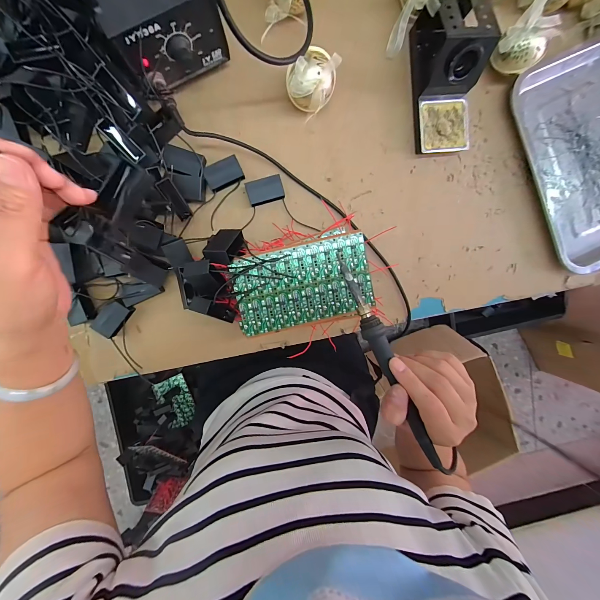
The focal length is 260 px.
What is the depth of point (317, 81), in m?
0.298
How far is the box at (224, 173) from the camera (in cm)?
35.0
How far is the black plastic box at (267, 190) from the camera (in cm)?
35.8
